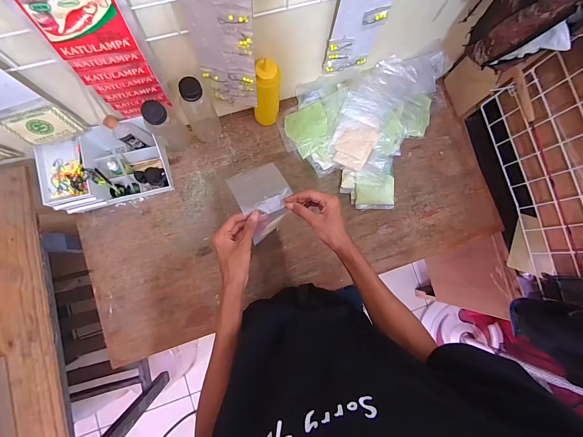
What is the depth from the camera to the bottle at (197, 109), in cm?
63.8
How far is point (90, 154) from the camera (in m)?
0.60
